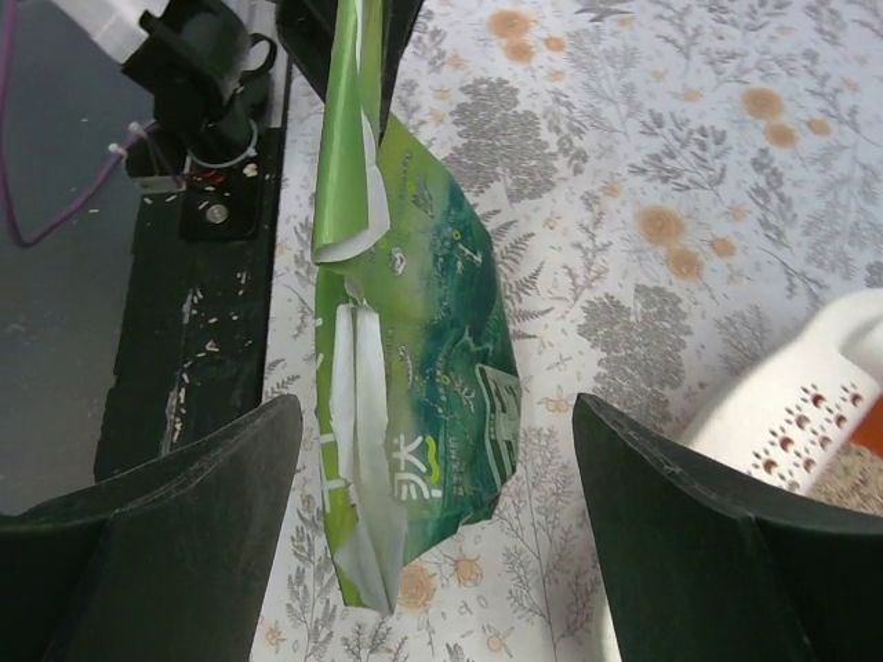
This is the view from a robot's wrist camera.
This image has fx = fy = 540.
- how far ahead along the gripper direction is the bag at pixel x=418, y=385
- 6.7 cm in the pointing direction.
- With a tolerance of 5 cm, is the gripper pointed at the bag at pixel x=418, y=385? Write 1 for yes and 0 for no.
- 0
